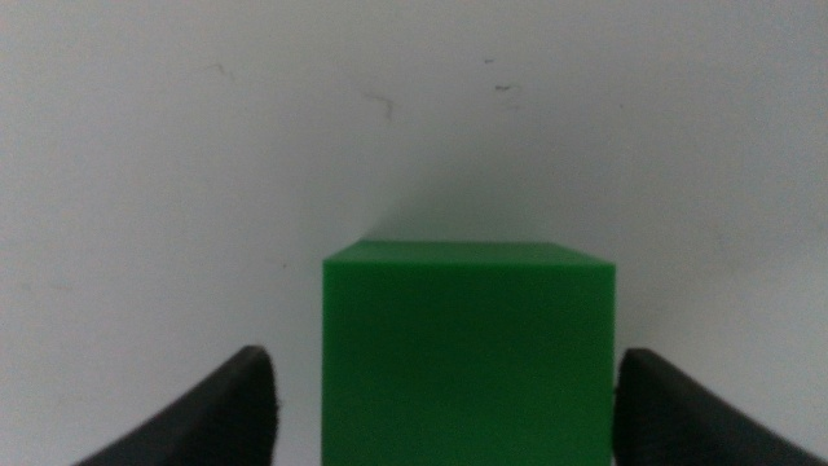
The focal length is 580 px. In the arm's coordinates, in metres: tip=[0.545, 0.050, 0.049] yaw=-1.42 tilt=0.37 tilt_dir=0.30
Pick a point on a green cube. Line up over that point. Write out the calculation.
Green cube: pixel (467, 364)
Where the gripper would land: (446, 387)
Error right in the picture: about 0.004 m
Error up in the picture: about 0.007 m
Picture right, in the arm's axes = (cos(yaw), sin(yaw)) = (cos(-1.42), sin(-1.42)) = (0.150, -0.989)
Picture up, in the arm's axes = (-sin(yaw), cos(yaw)) = (0.989, 0.150)
Move = error right * picture right + error up * picture up = 0.004 * (0.150, -0.989) + 0.007 * (0.989, 0.150) = (0.008, -0.003) m
Goal = tip + move = (0.545, 0.050) + (0.008, -0.003) = (0.553, 0.047) m
Length of the move = sqrt(0.008^2 + (-0.003)^2) = 0.009 m
Lined up before the move (within 0.02 m)? 0.009 < 0.02, so yes
